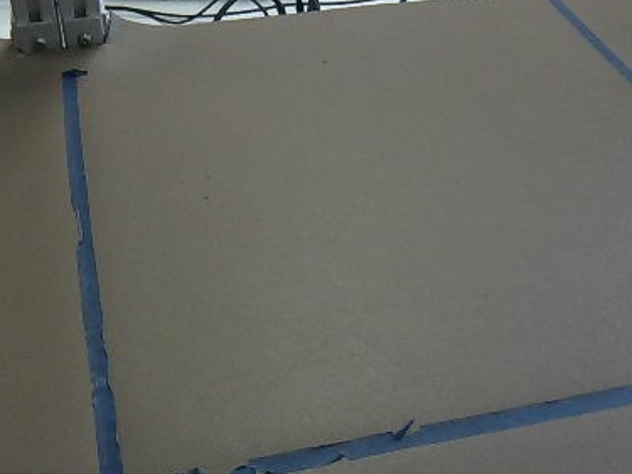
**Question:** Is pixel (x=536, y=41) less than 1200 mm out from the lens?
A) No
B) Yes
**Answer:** B

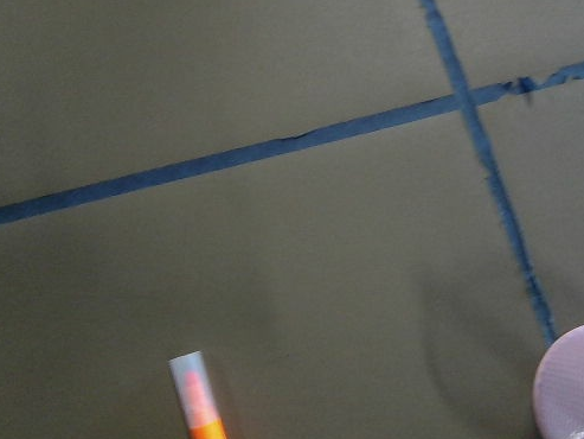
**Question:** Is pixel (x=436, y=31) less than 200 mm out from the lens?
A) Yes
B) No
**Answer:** B

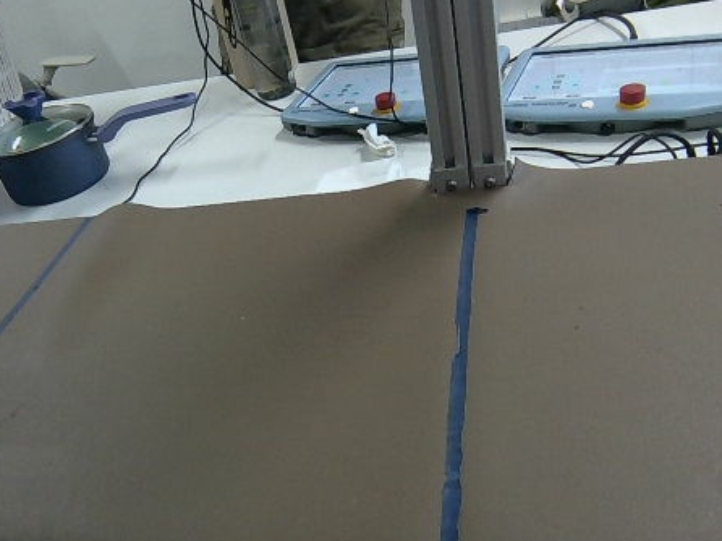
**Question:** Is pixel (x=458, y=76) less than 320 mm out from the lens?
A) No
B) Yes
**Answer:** A

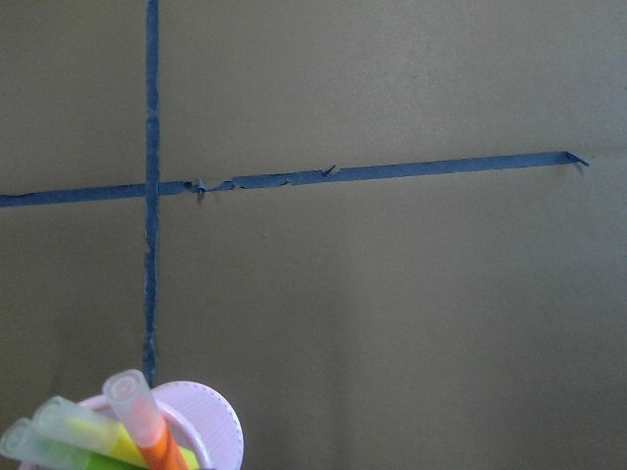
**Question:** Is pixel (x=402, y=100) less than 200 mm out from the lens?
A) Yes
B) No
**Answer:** B

